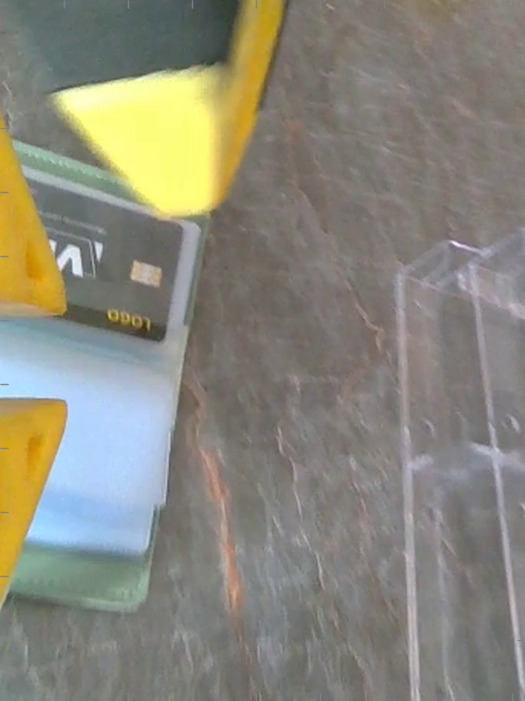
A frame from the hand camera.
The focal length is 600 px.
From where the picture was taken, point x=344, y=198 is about 30.4 centimeters away.
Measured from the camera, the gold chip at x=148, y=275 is 22.7 centimeters away.
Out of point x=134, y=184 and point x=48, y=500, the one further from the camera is point x=48, y=500.
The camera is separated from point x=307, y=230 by 28.3 centimeters.
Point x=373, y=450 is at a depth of 23.9 centimeters.
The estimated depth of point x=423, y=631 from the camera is 21.1 centimeters.
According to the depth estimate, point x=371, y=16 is 40.4 centimeters from the camera.
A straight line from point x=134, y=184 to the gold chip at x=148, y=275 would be 8.9 centimeters long.
